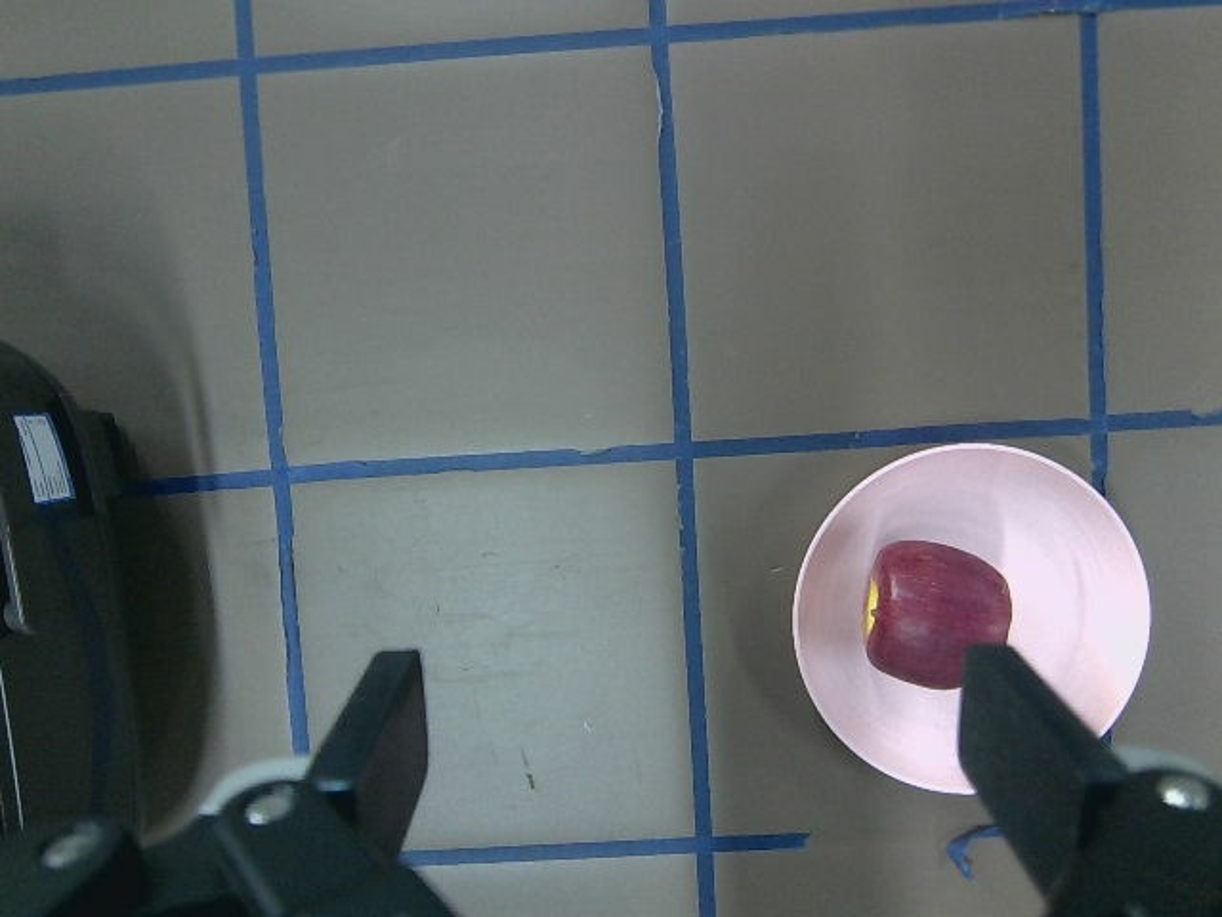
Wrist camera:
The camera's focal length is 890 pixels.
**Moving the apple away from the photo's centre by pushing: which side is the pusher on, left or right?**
left

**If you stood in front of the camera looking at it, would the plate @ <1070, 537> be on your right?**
no

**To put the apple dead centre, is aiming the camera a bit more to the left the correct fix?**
no

